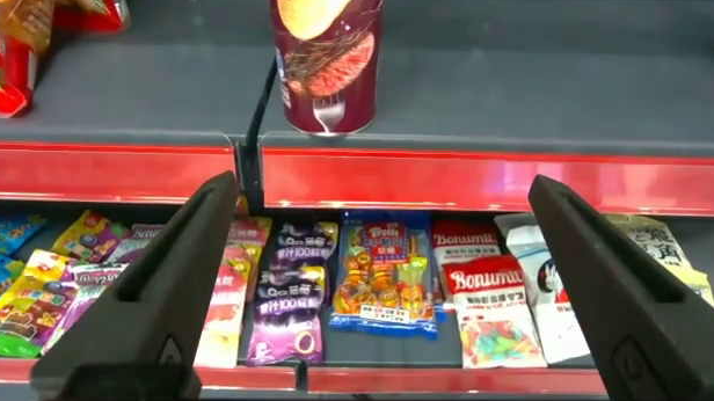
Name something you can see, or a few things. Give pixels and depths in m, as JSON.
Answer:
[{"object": "maroon can", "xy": [327, 58], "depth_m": 0.209}]

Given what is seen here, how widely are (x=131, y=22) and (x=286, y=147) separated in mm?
266

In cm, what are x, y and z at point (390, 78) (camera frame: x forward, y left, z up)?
(30.4, -2.6, 9.8)

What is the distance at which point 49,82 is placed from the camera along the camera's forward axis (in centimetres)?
29.4

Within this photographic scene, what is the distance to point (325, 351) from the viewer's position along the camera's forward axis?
0.544 metres

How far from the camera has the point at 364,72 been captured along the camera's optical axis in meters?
0.221

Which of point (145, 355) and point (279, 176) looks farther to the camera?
point (279, 176)

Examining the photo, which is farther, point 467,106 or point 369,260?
point 369,260

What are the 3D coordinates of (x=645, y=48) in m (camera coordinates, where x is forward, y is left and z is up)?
(0.362, -0.279, 0.148)

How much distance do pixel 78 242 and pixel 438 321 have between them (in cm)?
64.8

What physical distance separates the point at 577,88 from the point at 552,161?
0.107m

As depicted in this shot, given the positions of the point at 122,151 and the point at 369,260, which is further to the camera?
the point at 369,260

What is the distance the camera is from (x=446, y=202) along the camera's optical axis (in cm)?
24.8

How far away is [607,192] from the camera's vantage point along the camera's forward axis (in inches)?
9.64

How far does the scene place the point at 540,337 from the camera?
0.567m

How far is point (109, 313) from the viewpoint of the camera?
0.236 feet

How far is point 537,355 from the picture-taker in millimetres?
550

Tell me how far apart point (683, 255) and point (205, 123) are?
0.774m
